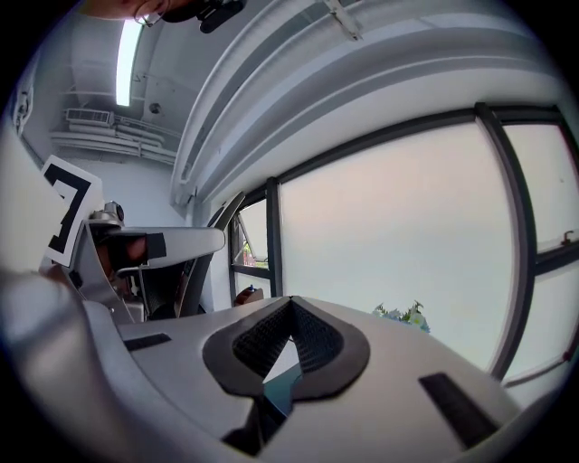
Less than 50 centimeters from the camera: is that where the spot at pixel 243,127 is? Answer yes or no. No.
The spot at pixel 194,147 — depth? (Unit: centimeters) It's roughly 214.0 centimeters from the lens.
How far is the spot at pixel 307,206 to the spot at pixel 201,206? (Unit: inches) About 79.7 inches, straight-line.
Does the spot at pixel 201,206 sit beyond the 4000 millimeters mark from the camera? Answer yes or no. No.
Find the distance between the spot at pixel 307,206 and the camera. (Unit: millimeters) 1063 millimeters.
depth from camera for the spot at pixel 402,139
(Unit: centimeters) About 60.6 centimeters.
